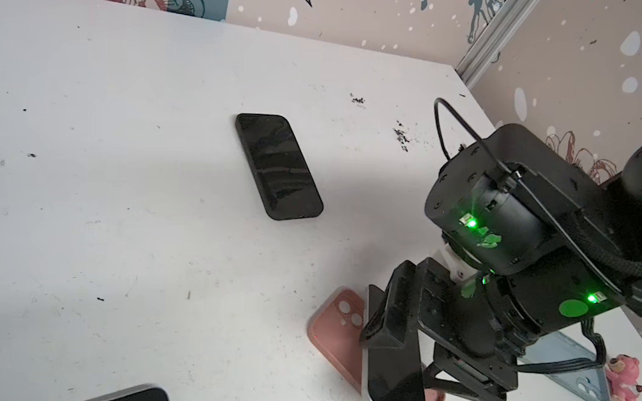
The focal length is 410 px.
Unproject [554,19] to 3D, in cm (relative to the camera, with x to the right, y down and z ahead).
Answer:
(44.0, -31.5, 81.1)

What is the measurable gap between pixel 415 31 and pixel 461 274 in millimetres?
600

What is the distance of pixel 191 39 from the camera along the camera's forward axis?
0.597m

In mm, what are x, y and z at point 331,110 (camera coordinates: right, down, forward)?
(16, -126, 644)

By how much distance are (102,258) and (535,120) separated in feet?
2.669

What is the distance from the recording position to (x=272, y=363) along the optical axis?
14.28 inches

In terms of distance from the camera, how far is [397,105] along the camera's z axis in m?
0.736

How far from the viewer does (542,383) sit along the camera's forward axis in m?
0.490

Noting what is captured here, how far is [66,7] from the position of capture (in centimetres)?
52.6

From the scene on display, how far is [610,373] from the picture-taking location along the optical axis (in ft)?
1.754

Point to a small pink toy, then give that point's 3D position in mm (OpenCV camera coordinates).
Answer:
[624,381], at (397, 223, 521)

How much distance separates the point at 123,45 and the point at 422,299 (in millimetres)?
465

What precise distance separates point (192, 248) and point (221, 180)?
0.094 metres

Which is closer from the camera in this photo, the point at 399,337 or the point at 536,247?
the point at 536,247

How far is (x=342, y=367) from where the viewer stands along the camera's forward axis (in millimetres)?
385

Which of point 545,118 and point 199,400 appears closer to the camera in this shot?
point 199,400

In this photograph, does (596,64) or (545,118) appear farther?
(545,118)

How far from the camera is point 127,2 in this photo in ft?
1.949
